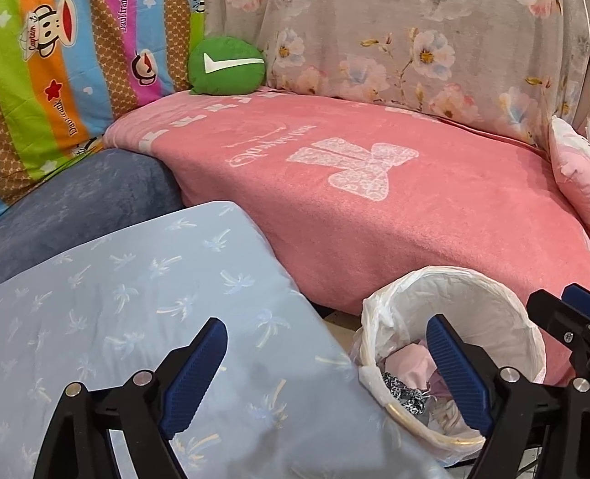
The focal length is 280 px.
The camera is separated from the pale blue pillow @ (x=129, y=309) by 32cm.
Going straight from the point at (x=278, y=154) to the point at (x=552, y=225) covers 59cm.
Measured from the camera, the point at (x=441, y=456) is 18cm away.
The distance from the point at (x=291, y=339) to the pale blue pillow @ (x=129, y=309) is 22cm.
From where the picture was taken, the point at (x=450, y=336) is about 9cm away.
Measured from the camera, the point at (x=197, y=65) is 100cm away.
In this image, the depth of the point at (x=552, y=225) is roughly 38cm.
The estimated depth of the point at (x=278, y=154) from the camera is 55cm.
